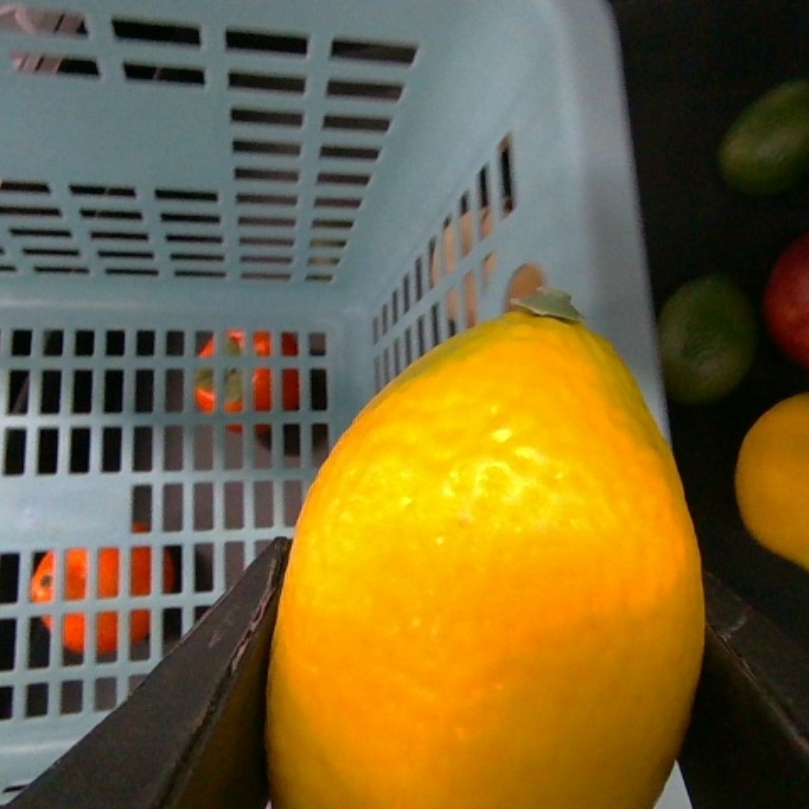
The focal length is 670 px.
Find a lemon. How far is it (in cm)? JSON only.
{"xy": [484, 575], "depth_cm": 6.7}
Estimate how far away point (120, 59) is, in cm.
19.1
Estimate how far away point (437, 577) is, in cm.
6.7
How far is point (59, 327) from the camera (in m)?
0.312
